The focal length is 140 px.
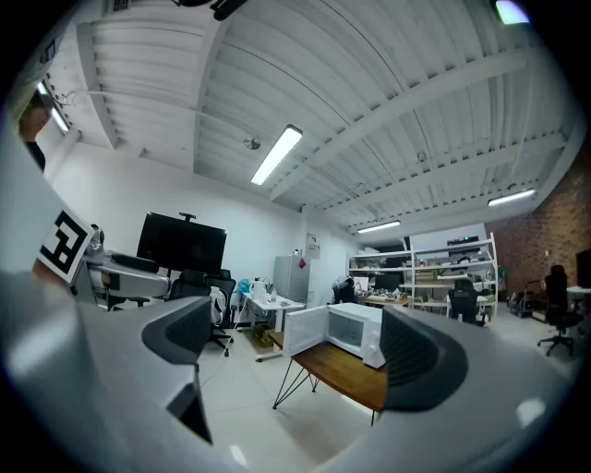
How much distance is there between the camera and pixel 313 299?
3.257m

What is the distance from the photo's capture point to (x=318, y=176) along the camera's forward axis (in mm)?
2571

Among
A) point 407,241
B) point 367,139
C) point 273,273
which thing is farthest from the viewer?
point 407,241

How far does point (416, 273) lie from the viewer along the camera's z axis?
265.2 cm

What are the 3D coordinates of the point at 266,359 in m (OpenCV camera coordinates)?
(-0.348, 1.628, 1.409)

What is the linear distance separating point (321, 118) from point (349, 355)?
2.269 meters

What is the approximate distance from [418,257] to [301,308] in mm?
3486

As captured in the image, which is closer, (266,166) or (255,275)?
(266,166)

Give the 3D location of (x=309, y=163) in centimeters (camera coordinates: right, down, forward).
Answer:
(25.6, -110.7, 204.3)

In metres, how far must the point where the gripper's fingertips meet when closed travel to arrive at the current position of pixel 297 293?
2.677

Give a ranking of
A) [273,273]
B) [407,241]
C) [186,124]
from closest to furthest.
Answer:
1. [186,124]
2. [273,273]
3. [407,241]

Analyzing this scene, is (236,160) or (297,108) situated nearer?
(297,108)

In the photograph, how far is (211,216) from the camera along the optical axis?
96.38 inches

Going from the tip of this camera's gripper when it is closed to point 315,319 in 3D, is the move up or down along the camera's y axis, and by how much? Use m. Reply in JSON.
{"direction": "down", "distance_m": 0.498}

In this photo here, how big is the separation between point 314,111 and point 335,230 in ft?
11.167

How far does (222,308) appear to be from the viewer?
146.6 centimetres

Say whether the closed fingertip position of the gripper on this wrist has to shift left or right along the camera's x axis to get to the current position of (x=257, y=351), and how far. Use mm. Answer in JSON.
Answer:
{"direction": "left", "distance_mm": 495}

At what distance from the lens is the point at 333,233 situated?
415.7cm

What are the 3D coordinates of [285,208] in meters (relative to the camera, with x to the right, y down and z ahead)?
(-0.198, -0.644, 3.522)

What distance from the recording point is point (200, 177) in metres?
2.406

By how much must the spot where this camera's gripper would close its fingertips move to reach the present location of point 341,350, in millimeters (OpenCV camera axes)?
(316, 707, 612)

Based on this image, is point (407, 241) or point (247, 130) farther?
point (407, 241)

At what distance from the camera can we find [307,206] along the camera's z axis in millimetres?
3677

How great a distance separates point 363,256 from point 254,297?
3685 millimetres

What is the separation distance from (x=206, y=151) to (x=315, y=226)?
9.797 feet

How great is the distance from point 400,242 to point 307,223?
3.564m

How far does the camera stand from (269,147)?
6.281ft
